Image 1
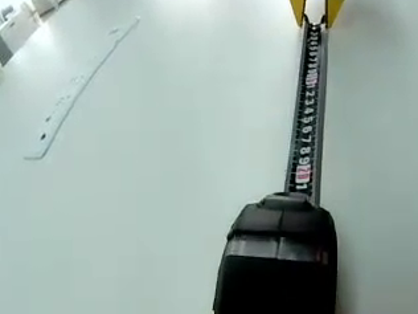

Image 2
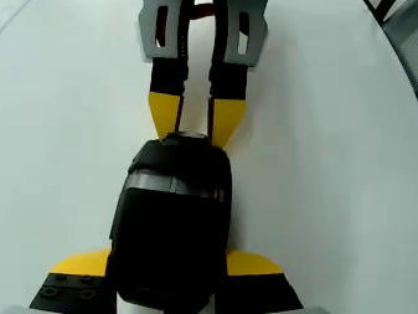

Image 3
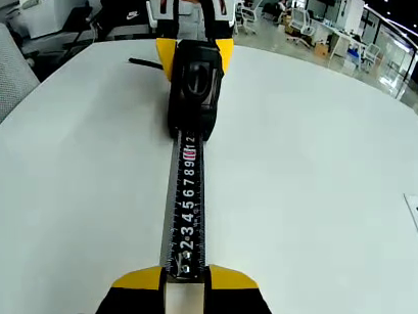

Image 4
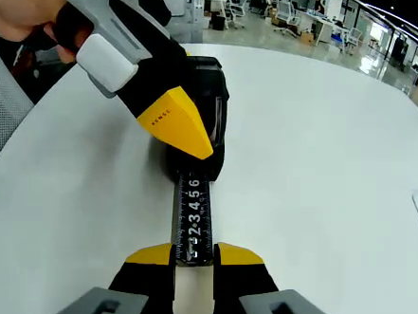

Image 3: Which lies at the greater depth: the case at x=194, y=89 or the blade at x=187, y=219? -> case
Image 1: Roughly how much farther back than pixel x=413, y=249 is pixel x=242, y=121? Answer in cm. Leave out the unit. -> 10.3
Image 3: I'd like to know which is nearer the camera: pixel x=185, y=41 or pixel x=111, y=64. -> pixel x=185, y=41
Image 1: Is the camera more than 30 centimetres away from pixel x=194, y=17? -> yes
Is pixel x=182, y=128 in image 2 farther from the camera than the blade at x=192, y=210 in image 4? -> yes
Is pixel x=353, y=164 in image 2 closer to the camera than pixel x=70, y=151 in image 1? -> yes
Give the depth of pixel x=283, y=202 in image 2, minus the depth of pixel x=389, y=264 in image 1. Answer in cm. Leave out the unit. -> 4.8
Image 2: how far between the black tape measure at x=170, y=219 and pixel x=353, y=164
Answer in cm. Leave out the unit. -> 18.2
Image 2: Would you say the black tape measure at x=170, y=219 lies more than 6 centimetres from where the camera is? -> yes
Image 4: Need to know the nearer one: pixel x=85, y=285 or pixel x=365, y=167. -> pixel x=85, y=285
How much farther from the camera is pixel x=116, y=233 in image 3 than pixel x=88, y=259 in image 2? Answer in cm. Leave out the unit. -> 4.4
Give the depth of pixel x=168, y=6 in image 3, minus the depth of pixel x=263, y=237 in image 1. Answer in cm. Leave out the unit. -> 9.5
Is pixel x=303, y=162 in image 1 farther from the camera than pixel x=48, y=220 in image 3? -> yes
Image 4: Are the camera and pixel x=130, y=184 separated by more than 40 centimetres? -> no
